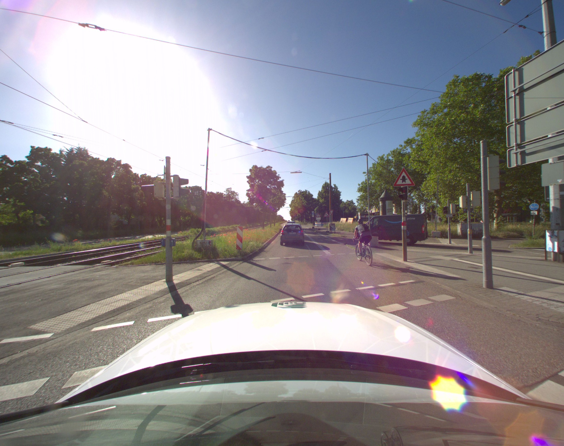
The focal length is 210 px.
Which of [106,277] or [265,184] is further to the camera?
[265,184]

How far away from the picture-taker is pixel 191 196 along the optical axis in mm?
61467

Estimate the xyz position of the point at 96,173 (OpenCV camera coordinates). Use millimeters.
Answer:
(-28422, -7179, 31668)

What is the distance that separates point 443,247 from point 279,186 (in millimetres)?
19490

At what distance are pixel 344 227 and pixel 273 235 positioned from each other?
1418 centimetres

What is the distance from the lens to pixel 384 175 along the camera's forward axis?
45913 millimetres

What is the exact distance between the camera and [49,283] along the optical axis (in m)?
5.29

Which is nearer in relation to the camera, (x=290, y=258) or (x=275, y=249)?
(x=290, y=258)

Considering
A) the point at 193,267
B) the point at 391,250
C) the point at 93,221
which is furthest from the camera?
the point at 93,221

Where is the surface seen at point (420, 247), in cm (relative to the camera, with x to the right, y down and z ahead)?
(852, 161, 1335)

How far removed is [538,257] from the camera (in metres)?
9.51

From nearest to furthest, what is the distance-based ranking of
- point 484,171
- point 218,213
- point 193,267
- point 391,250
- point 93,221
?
point 484,171, point 193,267, point 391,250, point 93,221, point 218,213

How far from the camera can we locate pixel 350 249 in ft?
40.5

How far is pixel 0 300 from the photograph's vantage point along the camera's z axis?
4188 millimetres

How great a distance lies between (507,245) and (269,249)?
680 inches

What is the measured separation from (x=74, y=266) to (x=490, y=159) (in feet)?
43.2

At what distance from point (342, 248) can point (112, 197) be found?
145ft

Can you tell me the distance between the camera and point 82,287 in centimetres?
498

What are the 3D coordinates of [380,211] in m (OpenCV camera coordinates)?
(11.73, -1.26, 26.18)

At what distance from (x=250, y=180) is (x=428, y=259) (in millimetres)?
22920

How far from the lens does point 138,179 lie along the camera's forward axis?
4956cm

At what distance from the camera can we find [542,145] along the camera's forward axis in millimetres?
6138

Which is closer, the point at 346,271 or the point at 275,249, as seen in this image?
the point at 346,271
